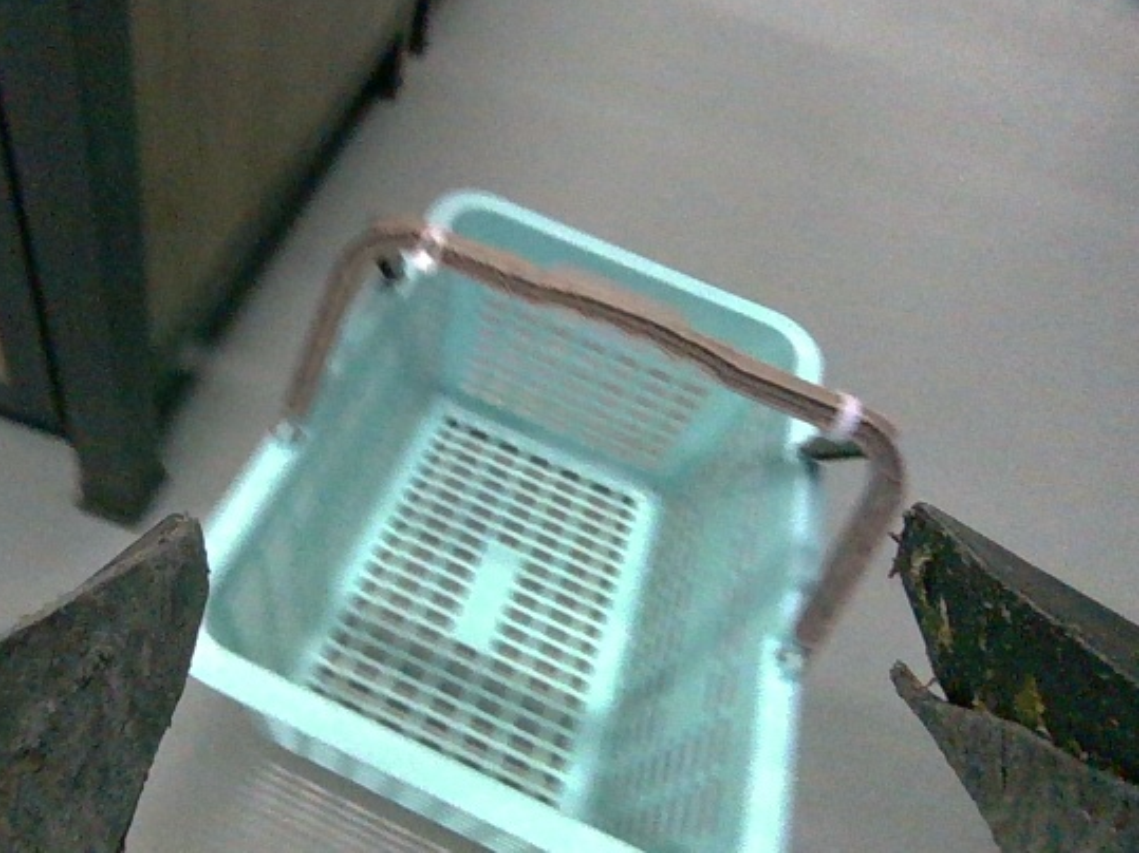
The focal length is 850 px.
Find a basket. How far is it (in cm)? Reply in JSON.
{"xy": [520, 594], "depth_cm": 61.7}
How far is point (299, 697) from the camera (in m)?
0.351
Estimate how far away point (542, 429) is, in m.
0.698
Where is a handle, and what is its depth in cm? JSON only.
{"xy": [628, 313], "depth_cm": 37.5}
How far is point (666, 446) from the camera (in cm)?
66.6
